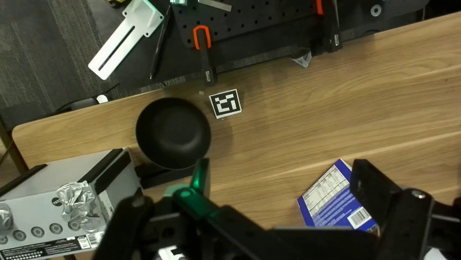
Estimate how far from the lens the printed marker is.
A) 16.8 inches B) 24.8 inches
B
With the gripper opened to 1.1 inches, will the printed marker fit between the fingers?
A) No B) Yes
A
